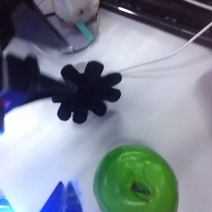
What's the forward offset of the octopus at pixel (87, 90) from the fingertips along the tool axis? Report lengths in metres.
0.157
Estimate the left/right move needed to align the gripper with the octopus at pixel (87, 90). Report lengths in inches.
0.4 to the right
